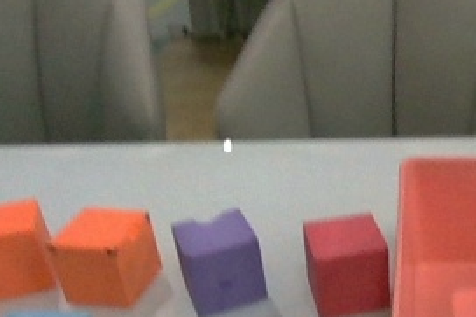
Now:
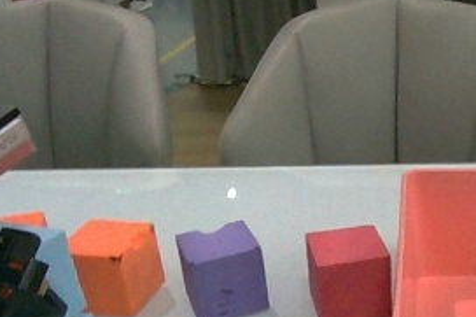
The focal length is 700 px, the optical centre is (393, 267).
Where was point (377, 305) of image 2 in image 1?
[375, 295]
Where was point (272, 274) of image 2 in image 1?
[269, 263]
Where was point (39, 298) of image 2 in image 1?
moved
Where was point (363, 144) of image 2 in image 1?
[360, 114]
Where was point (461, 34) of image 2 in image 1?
[460, 0]
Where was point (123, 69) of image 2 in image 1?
[113, 37]
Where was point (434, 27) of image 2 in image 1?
out of view
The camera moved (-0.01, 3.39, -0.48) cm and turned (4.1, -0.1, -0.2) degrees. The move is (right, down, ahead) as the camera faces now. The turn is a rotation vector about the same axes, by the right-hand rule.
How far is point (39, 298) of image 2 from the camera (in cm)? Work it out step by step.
In image 1: it moved, so can't triangulate
Depth ≈ 40.3 cm
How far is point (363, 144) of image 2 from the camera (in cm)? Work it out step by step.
In image 1: (360, 114)
Lens distortion: small
With the camera's turn undone = (360, 114) rotated by (-4.1, 0.1, 0.2) degrees = (362, 166)
Shift in y = 166 - 144 = 22 px
Pixels from centre = 166 - 267 = -101 px
Depth = (focal length × move down - pixels from centre × move ahead) / shift = (700 × 3.39 - (-101) × (-0.48)) / 22 = (2373 - 48.48) / 22 = 2324.52 / 22 = 105.7 cm
